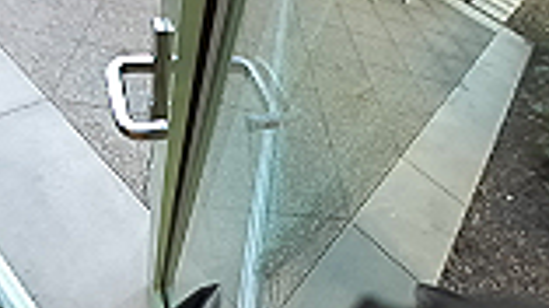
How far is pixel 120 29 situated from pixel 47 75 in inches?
18.11

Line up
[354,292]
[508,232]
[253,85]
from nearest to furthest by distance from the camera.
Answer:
[253,85] < [354,292] < [508,232]

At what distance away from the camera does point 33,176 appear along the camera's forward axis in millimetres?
1296

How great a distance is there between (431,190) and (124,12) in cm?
194.9

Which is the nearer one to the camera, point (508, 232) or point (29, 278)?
point (29, 278)

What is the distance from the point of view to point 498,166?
165.3cm

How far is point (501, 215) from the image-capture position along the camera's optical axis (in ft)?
4.763

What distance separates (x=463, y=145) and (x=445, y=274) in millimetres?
777

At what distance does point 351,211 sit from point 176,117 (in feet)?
3.323

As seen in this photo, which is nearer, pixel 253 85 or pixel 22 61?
pixel 253 85

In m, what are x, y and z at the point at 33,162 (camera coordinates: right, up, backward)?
(-1.005, -0.036, -1.329)

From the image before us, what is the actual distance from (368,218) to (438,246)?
310 mm

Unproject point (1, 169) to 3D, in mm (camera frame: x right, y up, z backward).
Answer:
(-1088, -63, -1274)

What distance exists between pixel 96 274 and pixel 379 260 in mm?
1035

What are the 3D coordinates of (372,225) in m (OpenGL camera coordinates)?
(0.378, -0.277, -1.219)

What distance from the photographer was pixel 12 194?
1235mm

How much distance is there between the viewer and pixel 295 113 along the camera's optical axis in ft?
1.206

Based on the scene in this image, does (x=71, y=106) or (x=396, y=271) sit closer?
(x=396, y=271)

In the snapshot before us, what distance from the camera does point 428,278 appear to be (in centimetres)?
116.7

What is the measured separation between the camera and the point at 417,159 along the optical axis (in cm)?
151.8

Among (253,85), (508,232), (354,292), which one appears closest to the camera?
(253,85)

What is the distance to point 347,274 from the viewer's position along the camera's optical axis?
3.586 ft

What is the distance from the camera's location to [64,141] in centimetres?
142.4
